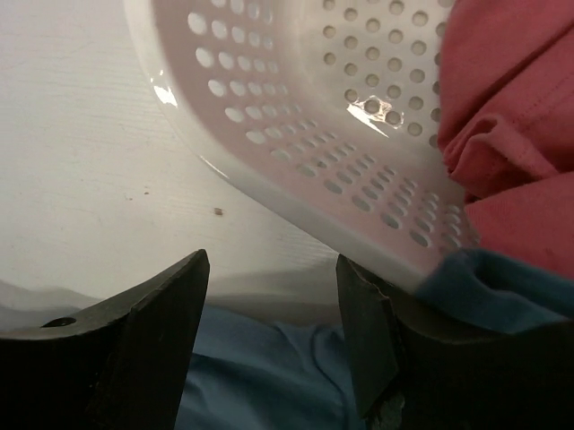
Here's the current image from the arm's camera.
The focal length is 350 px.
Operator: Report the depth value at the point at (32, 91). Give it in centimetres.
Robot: 25 centimetres
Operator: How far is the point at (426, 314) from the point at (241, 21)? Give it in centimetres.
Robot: 13 centimetres
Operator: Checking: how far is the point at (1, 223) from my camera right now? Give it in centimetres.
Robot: 30 centimetres
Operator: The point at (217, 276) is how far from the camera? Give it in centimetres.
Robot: 24 centimetres
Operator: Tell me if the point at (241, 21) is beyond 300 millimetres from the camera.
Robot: no
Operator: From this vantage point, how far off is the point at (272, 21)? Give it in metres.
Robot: 0.17 metres
